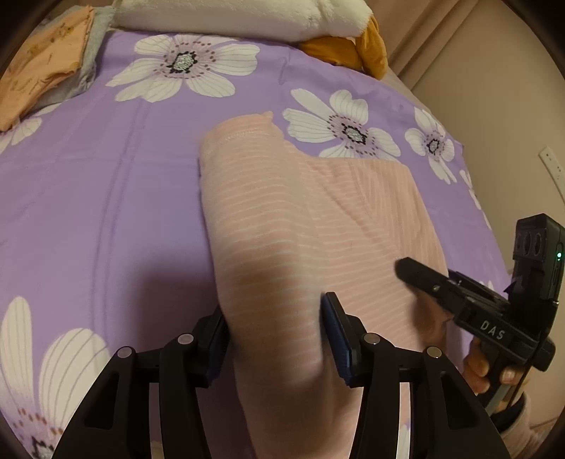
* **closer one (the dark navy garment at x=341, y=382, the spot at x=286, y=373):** Not in the image
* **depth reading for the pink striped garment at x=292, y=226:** 107 mm
